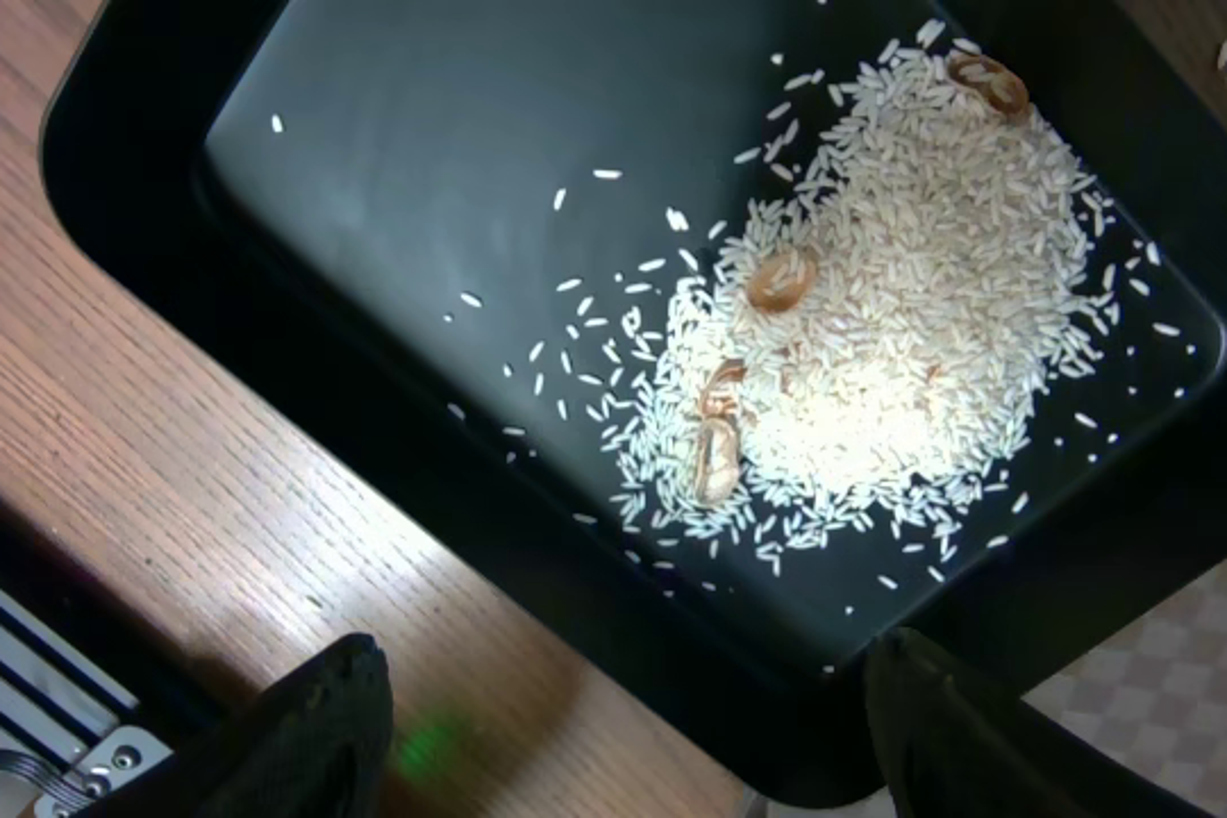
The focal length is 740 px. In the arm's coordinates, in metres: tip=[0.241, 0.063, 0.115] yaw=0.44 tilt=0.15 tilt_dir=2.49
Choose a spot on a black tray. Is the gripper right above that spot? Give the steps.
Black tray: pixel (305, 237)
Where the gripper would land: (647, 391)
Gap right in the picture ≈ -0.097 m
Gap up in the picture ≈ 0.041 m
Picture right, in the arm's axes = (cos(yaw), sin(yaw)) = (cos(0.44), sin(0.44)) = (0.905, 0.426)
Picture up, in the arm's axes = (-sin(yaw), cos(yaw)) = (-0.426, 0.905)
Move = gap right * picture right + gap up * picture up = -0.097 * (0.905, 0.426) + 0.041 * (-0.426, 0.905) = (-0.105, -0.004) m
Goal = tip + move = (0.241, 0.063) + (-0.105, -0.004) = (0.136, 0.059) m
Distance to move = sqrt((-0.105)^2 + (-0.004)^2) = 0.105 m
Lined up (within 0.02 m)? 0.105 >= 0.02, so no
